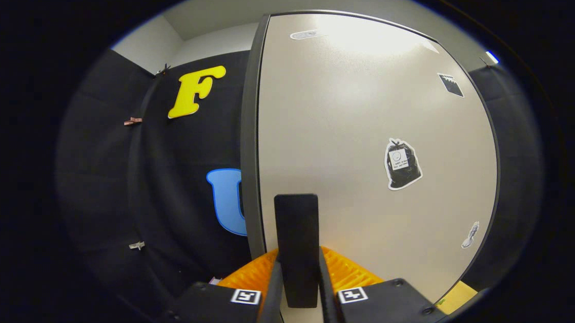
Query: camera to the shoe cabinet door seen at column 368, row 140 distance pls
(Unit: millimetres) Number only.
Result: 143
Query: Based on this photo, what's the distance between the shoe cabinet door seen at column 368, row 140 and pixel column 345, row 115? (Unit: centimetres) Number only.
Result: 3.4
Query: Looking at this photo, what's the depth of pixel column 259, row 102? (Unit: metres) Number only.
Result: 0.152
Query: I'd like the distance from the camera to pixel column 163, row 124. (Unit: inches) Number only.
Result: 27.4
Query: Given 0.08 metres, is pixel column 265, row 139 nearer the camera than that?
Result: nope
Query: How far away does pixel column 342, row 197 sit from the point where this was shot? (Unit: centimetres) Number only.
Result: 14.0
